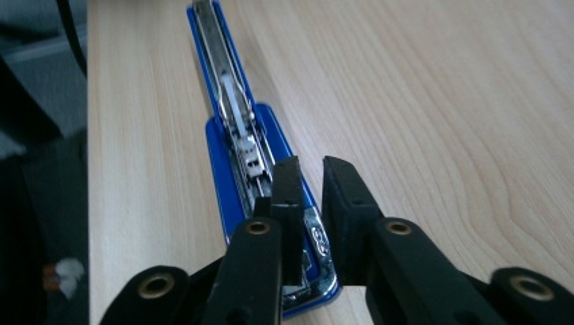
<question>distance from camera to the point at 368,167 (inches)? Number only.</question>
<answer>7.6</answer>
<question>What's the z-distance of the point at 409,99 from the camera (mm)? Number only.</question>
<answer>215</answer>
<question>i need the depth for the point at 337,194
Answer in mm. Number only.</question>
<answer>83</answer>
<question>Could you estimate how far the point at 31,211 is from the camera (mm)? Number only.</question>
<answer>268</answer>
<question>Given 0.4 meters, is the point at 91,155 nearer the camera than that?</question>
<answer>Yes.</answer>
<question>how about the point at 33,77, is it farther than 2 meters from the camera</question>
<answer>No.</answer>
